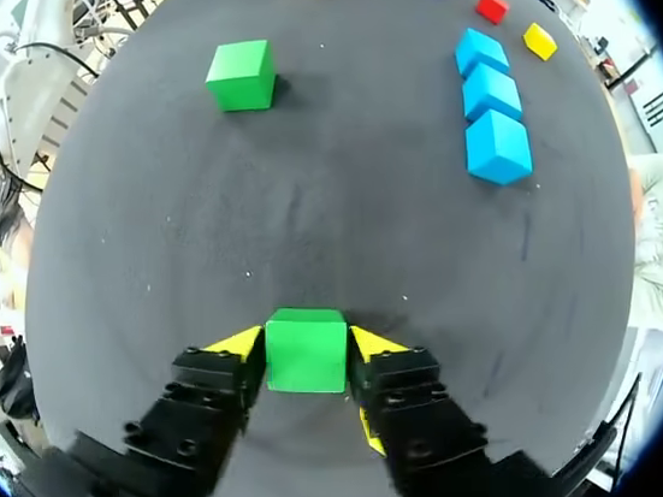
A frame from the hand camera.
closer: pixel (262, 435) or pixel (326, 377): Pixel (326, 377).
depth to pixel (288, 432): 0.111 metres.
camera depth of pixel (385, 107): 0.128 metres.
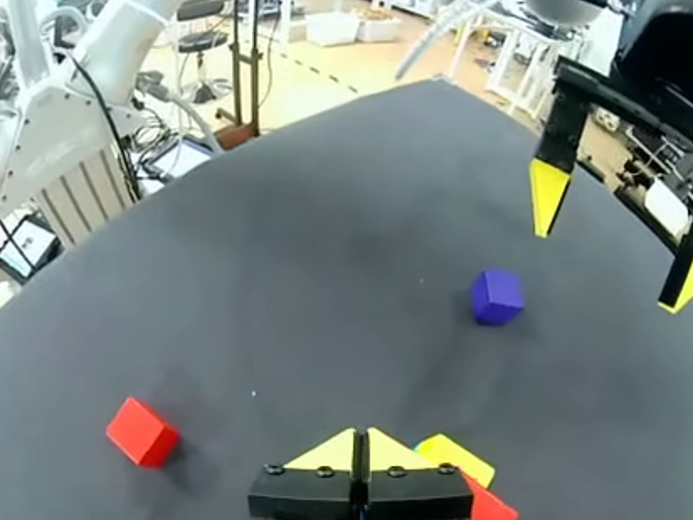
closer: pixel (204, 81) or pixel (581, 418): Pixel (581, 418).
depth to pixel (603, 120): 2.449 metres.
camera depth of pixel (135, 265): 0.258 metres.
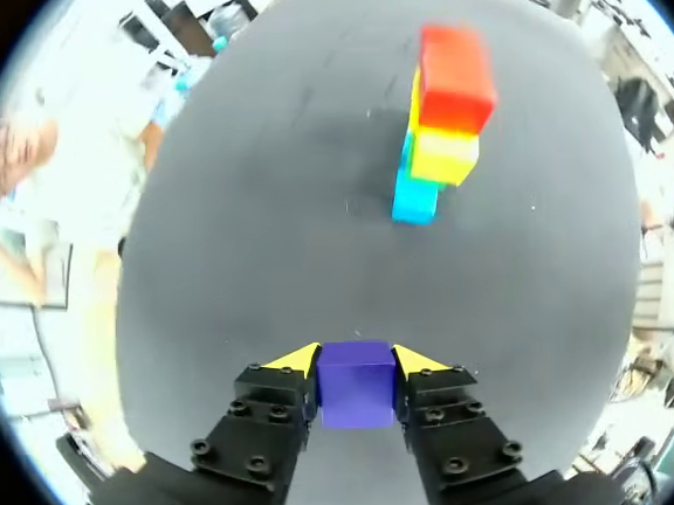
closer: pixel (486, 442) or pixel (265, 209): Pixel (486, 442).
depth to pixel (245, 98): 0.244 metres.
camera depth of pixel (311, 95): 0.225 metres.
